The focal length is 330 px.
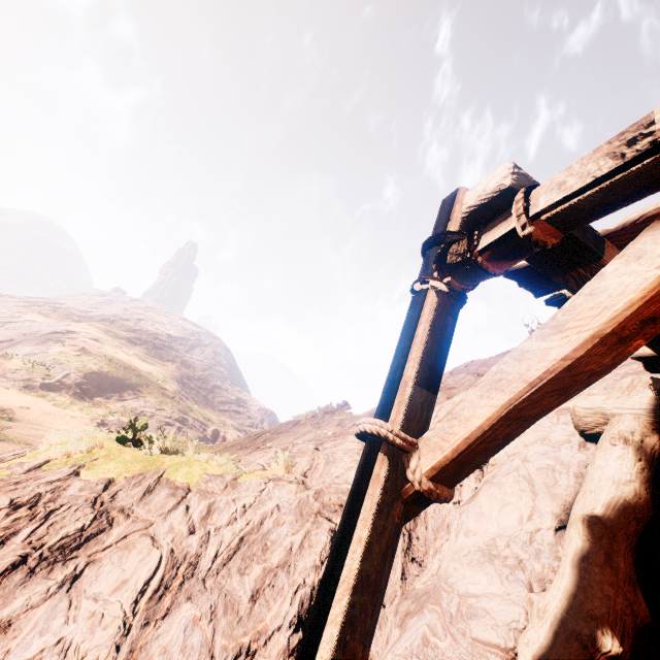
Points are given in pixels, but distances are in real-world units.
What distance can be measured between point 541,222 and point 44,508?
4823mm

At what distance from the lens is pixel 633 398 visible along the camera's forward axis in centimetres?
270

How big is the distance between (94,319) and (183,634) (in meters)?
72.5

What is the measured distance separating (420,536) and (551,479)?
1.77 m

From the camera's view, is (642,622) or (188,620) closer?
(642,622)

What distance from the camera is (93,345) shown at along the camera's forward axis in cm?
4088

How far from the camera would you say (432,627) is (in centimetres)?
234

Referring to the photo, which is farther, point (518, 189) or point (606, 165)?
point (518, 189)

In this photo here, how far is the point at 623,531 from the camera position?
84.4 inches

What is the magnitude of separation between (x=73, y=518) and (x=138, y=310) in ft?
260

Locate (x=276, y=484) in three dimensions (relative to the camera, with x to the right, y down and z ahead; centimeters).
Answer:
(-73, 213, 455)

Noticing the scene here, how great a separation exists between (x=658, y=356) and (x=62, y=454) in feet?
19.9

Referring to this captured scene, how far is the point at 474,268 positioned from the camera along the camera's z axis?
1.72m

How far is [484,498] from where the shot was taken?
10.0 feet

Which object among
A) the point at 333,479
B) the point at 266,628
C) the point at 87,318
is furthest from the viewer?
the point at 87,318

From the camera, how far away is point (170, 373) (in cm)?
5225

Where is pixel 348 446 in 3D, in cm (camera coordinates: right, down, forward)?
(31, 199, 565)

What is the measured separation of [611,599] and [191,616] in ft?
10.6

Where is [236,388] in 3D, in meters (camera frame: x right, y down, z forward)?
(-20.15, 12.58, 71.25)

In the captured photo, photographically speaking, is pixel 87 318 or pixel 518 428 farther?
pixel 87 318

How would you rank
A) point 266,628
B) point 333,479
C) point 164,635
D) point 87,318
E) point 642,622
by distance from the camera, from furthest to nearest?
1. point 87,318
2. point 333,479
3. point 266,628
4. point 164,635
5. point 642,622

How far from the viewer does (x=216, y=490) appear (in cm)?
404

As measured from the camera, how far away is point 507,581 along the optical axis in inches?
93.0
